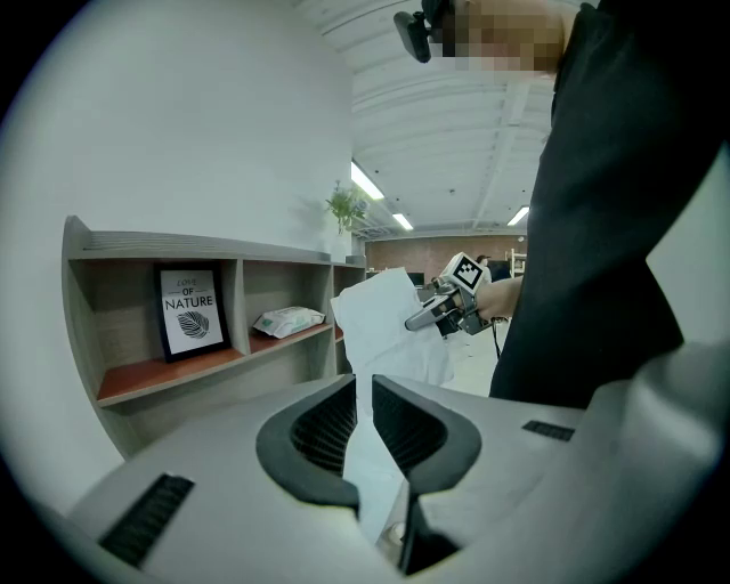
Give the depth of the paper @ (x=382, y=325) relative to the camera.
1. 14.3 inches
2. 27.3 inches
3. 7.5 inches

1.

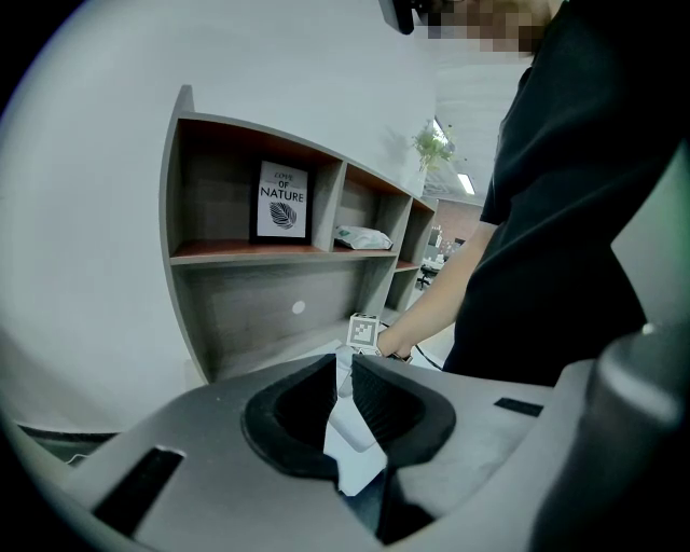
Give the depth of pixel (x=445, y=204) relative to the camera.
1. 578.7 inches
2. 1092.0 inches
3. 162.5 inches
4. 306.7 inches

3.

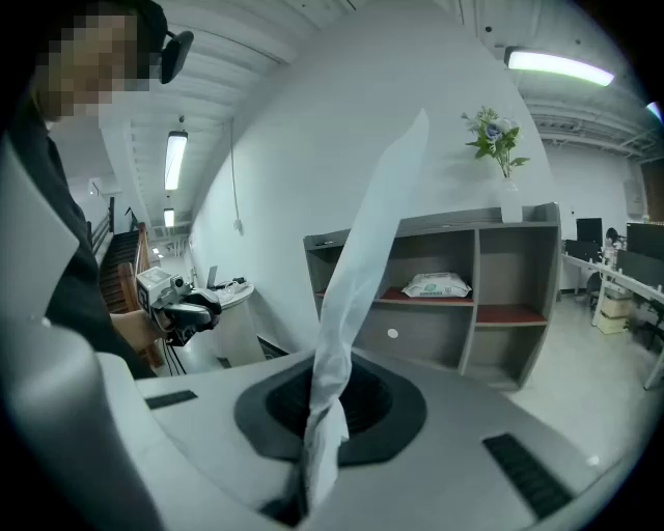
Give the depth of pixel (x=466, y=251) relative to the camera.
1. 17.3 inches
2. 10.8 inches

1.

